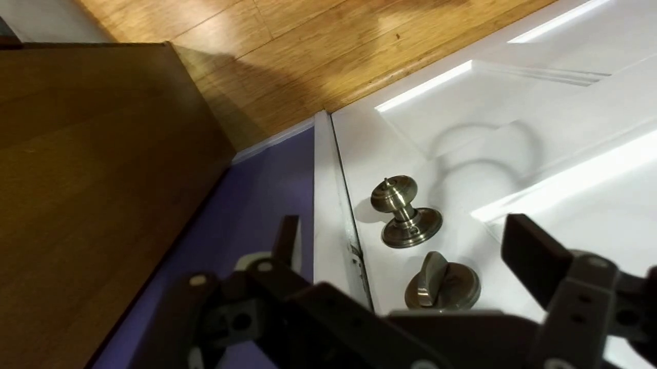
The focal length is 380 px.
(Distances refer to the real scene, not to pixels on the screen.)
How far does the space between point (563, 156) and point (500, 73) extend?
0.454 metres

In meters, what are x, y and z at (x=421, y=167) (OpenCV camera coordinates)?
(0.130, -0.027, 0.543)

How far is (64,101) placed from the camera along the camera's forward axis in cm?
59.0

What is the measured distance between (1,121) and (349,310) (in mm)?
575

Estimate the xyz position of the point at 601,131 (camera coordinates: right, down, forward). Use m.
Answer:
(0.294, -0.060, 0.410)

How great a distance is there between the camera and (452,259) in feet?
1.104

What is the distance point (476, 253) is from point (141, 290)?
505 mm

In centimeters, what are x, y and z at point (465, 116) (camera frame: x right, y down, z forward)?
(23.4, -12.2, 65.4)

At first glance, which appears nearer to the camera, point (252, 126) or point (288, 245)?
point (288, 245)

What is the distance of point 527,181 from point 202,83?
1019 mm

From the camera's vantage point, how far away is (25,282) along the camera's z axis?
41.5cm

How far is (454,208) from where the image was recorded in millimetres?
409

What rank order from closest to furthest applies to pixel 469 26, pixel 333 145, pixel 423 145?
pixel 423 145 → pixel 333 145 → pixel 469 26

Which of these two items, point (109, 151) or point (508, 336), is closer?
point (508, 336)

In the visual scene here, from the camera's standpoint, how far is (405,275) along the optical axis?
0.346m

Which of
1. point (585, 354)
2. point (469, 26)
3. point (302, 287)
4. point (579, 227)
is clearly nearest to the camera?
point (585, 354)

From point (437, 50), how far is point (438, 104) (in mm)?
440

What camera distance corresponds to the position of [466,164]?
0.491 m

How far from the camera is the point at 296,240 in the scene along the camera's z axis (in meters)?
0.139

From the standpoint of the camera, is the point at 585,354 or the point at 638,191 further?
the point at 638,191

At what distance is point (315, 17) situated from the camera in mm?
1101

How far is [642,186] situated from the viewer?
32.7 centimetres

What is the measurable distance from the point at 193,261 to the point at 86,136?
0.262 meters
